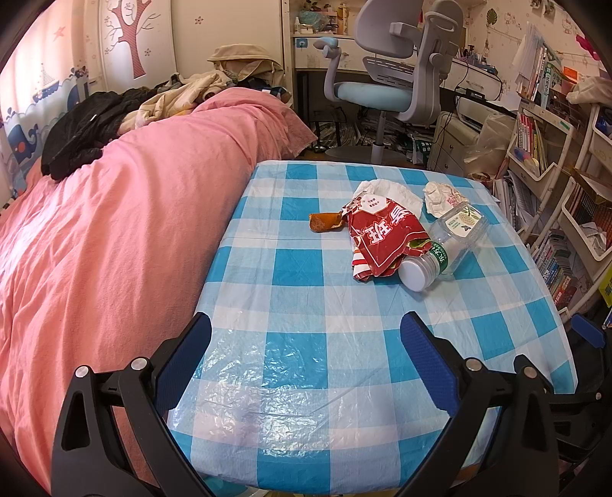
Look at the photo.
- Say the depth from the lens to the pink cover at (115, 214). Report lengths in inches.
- The camera is 10 in from the pink cover at (115, 214).
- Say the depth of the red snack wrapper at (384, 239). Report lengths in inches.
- The camera is 10 in from the red snack wrapper at (384, 239).
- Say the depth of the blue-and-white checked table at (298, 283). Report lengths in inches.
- The camera is 10 in from the blue-and-white checked table at (298, 283).
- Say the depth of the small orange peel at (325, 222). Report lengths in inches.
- The camera is 12 in from the small orange peel at (325, 222).
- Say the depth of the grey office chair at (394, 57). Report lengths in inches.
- The camera is 20 in from the grey office chair at (394, 57).
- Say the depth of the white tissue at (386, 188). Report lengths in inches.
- The camera is 14 in from the white tissue at (386, 188).
